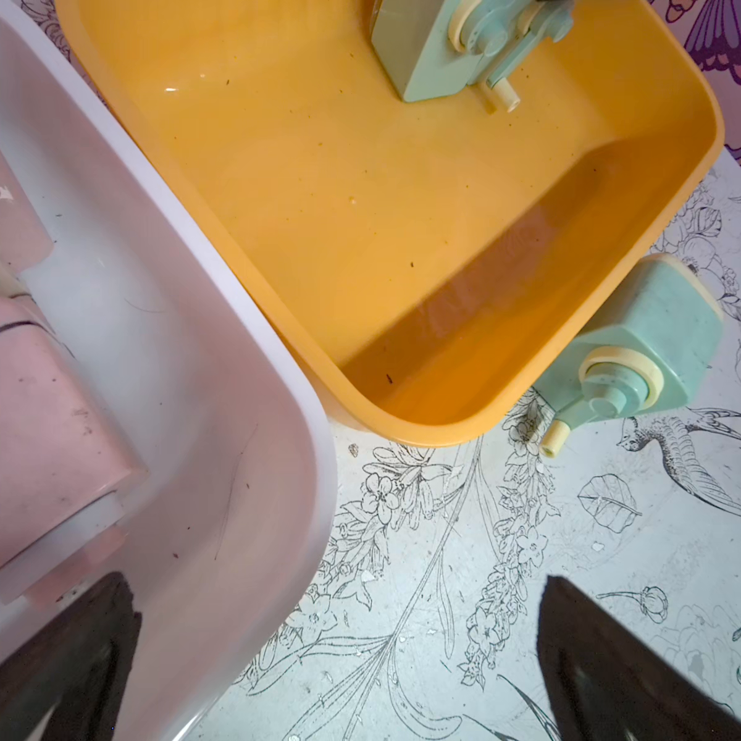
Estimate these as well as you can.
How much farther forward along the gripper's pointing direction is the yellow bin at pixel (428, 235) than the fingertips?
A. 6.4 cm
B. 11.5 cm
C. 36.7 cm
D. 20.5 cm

D

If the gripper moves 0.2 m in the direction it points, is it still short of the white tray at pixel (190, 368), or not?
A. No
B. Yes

A

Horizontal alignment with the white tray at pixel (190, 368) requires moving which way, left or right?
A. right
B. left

B

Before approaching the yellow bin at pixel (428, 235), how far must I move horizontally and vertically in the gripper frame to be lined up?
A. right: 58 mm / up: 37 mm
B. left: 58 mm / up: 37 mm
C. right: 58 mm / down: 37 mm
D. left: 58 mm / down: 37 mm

A

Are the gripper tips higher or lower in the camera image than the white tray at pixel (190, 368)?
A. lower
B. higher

A

